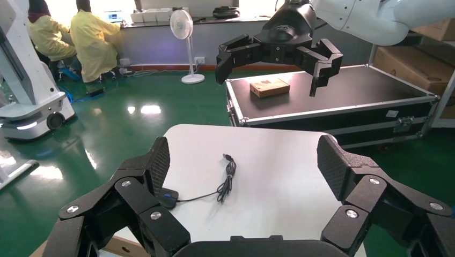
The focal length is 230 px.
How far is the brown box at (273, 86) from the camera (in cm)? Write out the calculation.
Actual span: about 26.6 cm
Endpoints: (251, 91), (288, 84)
Apparent span = sqrt((288 - 251)^2 + (91 - 84)^2) = 38 px
Distance = focal length * actual span / apparent span = 230 * 26.6 / 38 = 161.0 cm
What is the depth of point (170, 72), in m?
3.58
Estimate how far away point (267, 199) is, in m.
0.58
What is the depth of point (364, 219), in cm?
8.2
